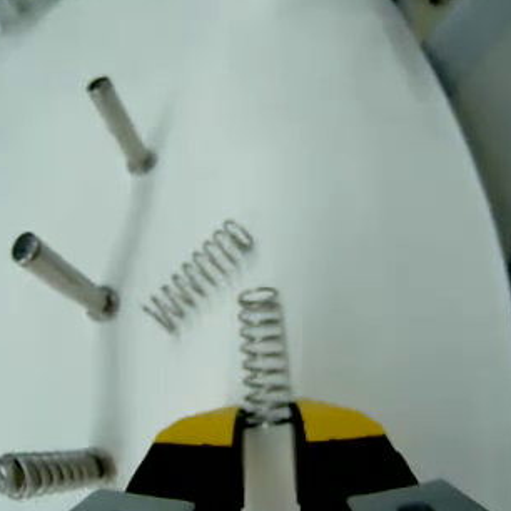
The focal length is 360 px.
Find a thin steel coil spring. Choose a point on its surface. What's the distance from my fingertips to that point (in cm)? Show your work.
Where the fingertips would meet: pixel (271, 407), depth: about 11.6 cm
Thin steel coil spring: pixel (266, 363), depth: about 12.9 cm
Ahead = object depth - fingertip depth = 12.9 - 11.6 = 1.3 cm
Right of the fingertips: about -0.2 cm
Down from the fingertips: about -1.2 cm
Distance = sqrt(ahead^2 + right^2 + down^2) = sqrt(1.3^2 + (-0.2)^2 + (-1.2)^2) = 1.8 cm
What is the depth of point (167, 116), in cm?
20.1
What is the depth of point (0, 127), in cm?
23.3
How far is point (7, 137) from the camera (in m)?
0.223
